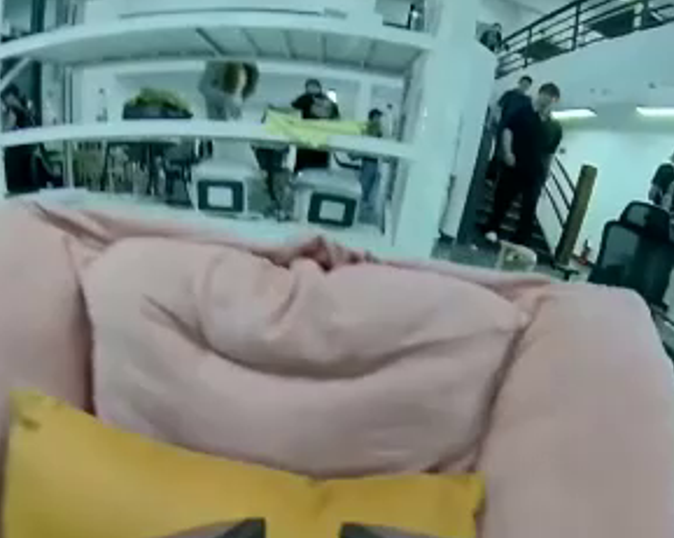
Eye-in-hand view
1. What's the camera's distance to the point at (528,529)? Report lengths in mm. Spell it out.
two hundred two millimetres
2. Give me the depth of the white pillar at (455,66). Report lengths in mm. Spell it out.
one thousand six hundred twenty-four millimetres
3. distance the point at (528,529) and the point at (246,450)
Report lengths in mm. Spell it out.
two hundred twenty-eight millimetres
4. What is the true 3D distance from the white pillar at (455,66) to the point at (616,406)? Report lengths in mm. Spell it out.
one thousand eight hundred three millimetres
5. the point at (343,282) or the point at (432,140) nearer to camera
the point at (343,282)
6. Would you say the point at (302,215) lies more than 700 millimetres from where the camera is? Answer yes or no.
yes
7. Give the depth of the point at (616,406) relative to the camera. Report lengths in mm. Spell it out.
two hundred fifteen millimetres
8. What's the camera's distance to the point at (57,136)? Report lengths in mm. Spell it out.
one thousand three hundred twenty-seven millimetres
